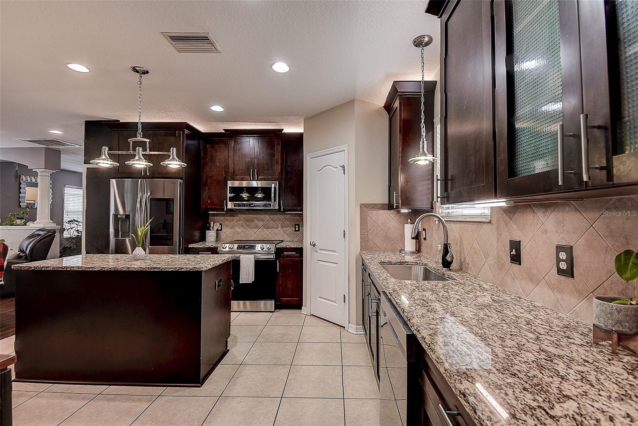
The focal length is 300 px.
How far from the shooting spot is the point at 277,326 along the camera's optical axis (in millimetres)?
3643

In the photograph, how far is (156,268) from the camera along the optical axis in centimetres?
228

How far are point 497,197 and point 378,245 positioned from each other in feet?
7.96

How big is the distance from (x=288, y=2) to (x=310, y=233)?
2674 millimetres

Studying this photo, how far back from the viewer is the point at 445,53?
1653mm

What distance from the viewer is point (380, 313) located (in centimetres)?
196

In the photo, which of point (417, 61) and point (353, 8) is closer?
point (353, 8)

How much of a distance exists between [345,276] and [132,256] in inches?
85.8

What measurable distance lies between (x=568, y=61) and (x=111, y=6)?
2486 millimetres

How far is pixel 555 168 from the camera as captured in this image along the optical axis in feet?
2.72

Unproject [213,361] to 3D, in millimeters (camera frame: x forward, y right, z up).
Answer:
(2533, -885, -1243)

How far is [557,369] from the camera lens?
768mm

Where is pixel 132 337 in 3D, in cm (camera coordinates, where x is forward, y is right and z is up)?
(232, -142, -95)

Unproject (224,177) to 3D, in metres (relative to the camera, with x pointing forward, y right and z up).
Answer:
(4.76, -1.49, 0.56)

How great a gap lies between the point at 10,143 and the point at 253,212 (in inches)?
192

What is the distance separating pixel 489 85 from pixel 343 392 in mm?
2161

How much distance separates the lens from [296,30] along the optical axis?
220 centimetres

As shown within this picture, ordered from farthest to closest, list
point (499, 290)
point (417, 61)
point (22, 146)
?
1. point (22, 146)
2. point (417, 61)
3. point (499, 290)

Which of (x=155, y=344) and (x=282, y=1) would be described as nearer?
(x=282, y=1)

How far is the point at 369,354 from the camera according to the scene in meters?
2.82

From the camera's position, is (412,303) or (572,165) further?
(412,303)

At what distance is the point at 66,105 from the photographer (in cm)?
369

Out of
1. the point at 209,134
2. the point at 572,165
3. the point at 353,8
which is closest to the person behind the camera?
the point at 572,165
